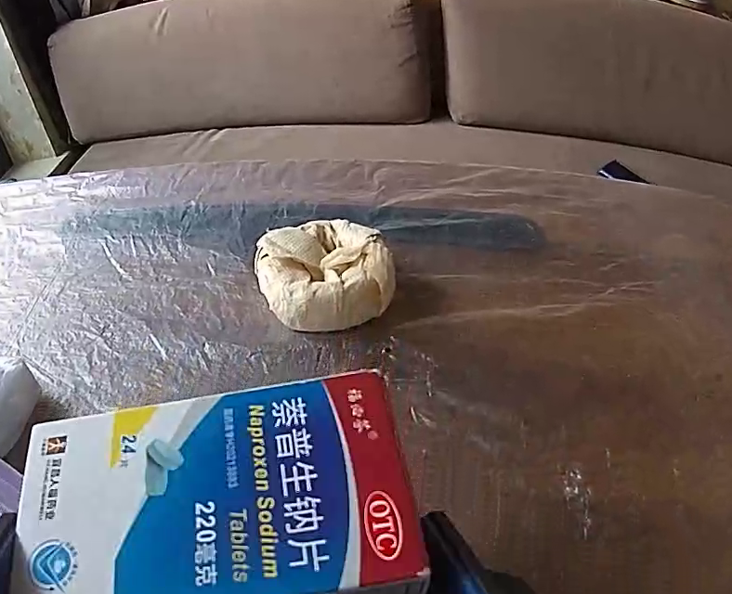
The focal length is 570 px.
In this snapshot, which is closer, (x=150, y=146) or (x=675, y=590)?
(x=675, y=590)

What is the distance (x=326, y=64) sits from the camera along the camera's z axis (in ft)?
4.062

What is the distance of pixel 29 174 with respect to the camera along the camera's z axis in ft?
4.496

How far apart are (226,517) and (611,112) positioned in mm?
1362

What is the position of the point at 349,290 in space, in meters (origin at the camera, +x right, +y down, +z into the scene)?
(-0.006, -0.003, 0.226)

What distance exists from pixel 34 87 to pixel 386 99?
3.028ft

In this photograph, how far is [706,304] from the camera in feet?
0.799

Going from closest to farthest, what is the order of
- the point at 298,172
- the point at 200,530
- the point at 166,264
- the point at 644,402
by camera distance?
the point at 200,530 → the point at 644,402 → the point at 166,264 → the point at 298,172

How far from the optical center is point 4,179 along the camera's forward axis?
138.2 centimetres

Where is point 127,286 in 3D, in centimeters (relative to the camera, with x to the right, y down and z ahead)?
(-11.7, -0.7, 26.7)

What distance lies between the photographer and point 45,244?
304 mm

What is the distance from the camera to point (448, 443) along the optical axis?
0.195 m

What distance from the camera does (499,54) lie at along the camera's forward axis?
1.178m

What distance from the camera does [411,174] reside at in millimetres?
327

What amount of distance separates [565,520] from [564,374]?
0.062 meters

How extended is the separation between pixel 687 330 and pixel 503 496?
12.6cm

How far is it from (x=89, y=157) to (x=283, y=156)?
0.557 meters

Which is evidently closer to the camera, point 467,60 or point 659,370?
point 659,370

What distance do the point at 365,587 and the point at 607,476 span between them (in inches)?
5.14

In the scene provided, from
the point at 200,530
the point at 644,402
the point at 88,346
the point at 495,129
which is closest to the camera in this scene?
the point at 200,530

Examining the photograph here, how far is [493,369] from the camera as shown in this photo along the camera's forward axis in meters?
0.219

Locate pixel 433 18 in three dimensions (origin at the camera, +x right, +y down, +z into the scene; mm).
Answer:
(186, -643, 1214)
